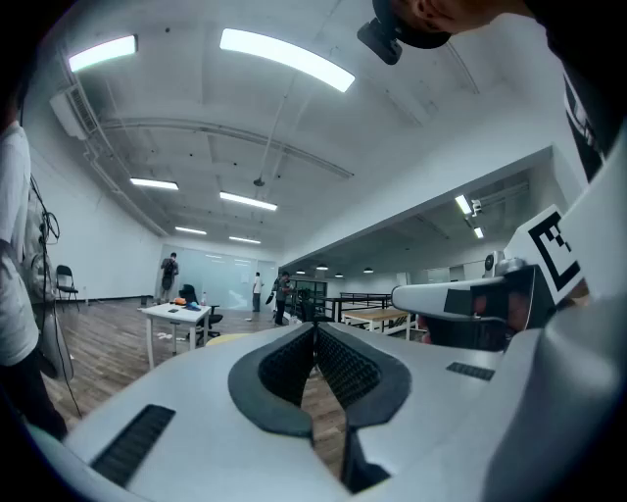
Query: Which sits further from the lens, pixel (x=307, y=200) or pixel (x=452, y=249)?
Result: pixel (x=452, y=249)
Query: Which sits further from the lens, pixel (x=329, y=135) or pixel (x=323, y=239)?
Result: pixel (x=323, y=239)
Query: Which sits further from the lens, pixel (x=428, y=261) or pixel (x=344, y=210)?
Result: pixel (x=428, y=261)
